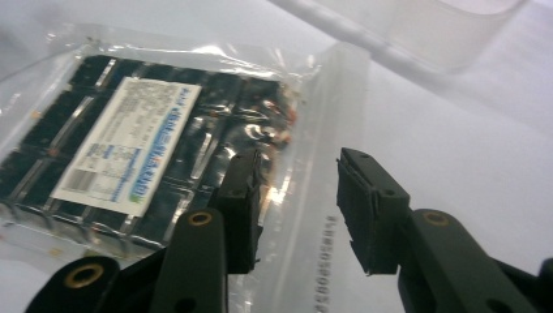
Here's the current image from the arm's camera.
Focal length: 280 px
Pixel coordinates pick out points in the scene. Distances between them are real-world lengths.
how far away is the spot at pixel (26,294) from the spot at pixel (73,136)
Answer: approximately 95 millimetres
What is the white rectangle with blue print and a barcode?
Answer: It is a label on the packaged item.
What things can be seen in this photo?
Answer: A clear plastic bag holding dark, shiny wrapped contents with a label, part of a clear container, and black gripper fingers on a white surface.
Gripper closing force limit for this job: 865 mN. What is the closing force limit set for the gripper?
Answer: The closing force limit is 865 mN.
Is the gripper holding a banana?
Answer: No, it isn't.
